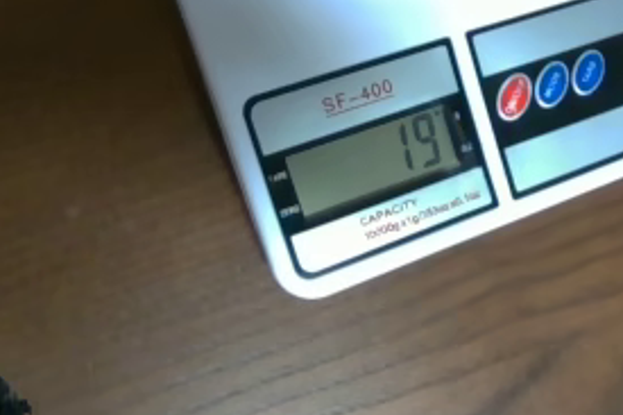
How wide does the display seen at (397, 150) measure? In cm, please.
1.8 cm.
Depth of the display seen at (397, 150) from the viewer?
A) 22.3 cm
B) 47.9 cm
A) 22.3 cm
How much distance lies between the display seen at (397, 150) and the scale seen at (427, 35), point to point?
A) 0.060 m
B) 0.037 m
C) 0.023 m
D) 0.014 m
B) 0.037 m
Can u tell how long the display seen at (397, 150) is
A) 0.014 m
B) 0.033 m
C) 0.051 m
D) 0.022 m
C) 0.051 m
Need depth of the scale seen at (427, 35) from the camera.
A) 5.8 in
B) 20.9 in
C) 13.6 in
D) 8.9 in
D) 8.9 in
